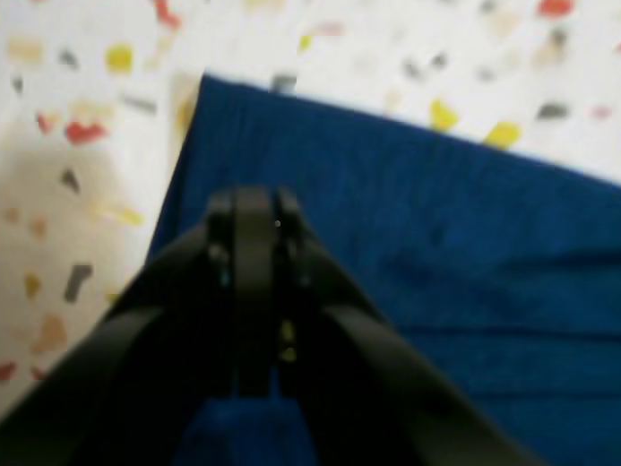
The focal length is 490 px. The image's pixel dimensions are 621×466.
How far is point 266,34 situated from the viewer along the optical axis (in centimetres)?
19.8

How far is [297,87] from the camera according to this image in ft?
0.640

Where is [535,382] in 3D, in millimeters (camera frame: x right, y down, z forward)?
(79, 54, 183)

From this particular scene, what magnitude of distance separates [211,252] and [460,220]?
121 millimetres

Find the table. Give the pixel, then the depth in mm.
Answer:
[383, 1], 206 mm

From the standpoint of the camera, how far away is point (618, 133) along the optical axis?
20.8cm

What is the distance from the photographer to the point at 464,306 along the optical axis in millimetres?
186

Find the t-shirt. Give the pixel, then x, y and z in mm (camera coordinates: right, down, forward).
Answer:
[518,297], at (75, 24, 189)

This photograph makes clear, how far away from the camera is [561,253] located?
19.4 centimetres

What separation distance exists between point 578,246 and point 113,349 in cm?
18.1

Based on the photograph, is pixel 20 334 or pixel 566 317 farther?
pixel 566 317

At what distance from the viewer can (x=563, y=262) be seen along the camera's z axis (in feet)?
0.636

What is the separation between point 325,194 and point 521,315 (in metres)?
0.084

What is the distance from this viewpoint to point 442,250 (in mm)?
189

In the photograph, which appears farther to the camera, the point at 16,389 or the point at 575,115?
the point at 575,115

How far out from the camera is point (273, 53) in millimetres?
197

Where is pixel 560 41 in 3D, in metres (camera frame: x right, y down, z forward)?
(0.099, -0.077, 0.212)

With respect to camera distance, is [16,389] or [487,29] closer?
[16,389]

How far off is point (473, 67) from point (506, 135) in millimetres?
30
